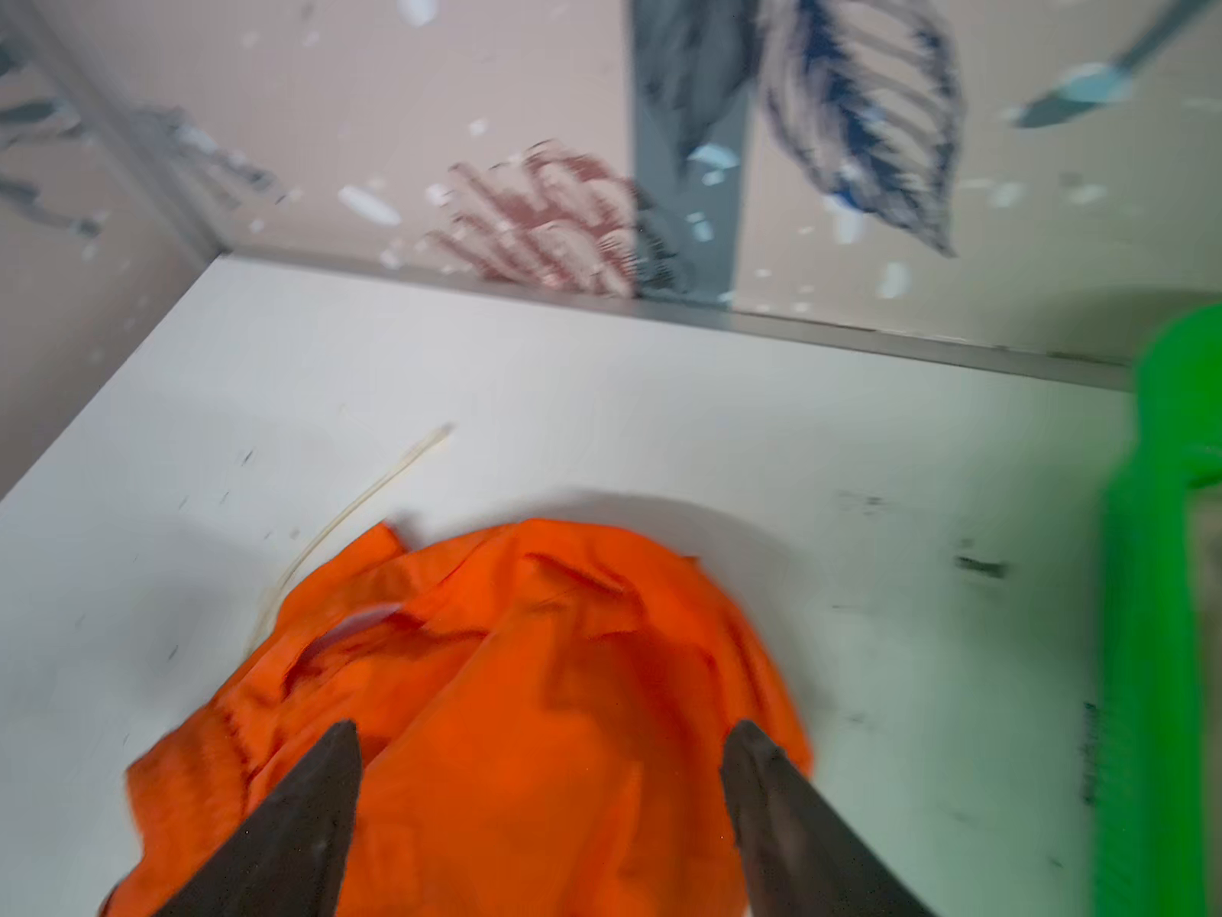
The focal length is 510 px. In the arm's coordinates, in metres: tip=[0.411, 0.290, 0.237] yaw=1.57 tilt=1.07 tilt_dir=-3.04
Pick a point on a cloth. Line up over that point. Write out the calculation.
Cloth: pixel (553, 685)
Going straight down, the gripper lands at: (600, 786)
Gap right in the picture ≈ -0.020 m
Gap up in the picture ≈ 0.038 m
Picture right, in the arm's axes = (cos(yaw), sin(yaw)) = (cos(1.57), sin(1.57)) = (0.001, 1.000)
Picture up, in the arm's axes = (-sin(yaw), cos(yaw)) = (-1.000, 0.001)
Move = gap right × picture right + gap up × picture up = -0.020 × (0.001, 1.000) + 0.038 × (-1.000, 0.001) = (-0.038, -0.020) m
New position = tip + move = (0.411, 0.290) + (-0.038, -0.020) = (0.373, 0.270) m
Length of the move = √((-0.038)² + (-0.020)²) = 0.043 m
Lined up already (within 0.02 m)? 0.043 ≥ 0.02, so no
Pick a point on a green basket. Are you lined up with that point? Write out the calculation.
Green basket: pixel (1143, 746)
Going straight down, the gripper lands at: (600, 786)
Gap right in the picture ≈ 0.212 m
Gap up in the picture ≈ 0.010 m
Picture right, in the arm's axes = (cos(yaw), sin(yaw)) = (cos(1.57), sin(1.57)) = (0.001, 1.000)
Picture up, in the arm's axes = (-sin(yaw), cos(yaw)) = (-1.000, 0.001)
Move = gap right × picture right + gap up × picture up = 0.212 × (0.001, 1.000) + 0.010 × (-1.000, 0.001) = (-0.010, 0.212) m
New position = tip + move = (0.411, 0.290) + (-0.010, 0.212) = (0.401, 0.502) m
Length of the move = √((-0.010)² + 0.212²) = 0.212 m
Lined up (within 0.02 m)? 0.212 ≥ 0.02, so no
